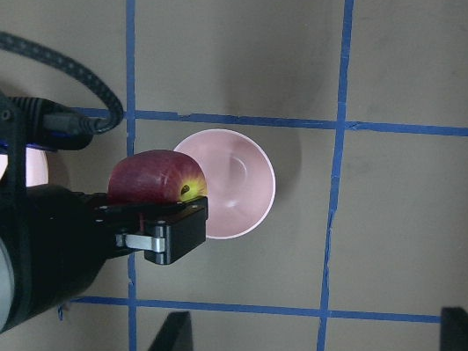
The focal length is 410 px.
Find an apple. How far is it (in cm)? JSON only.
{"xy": [153, 175], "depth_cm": 28.9}
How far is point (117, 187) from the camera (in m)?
0.293
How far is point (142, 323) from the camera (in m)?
0.522
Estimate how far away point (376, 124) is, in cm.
47.5
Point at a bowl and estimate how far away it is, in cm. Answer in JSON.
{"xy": [235, 165], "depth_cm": 48.6}
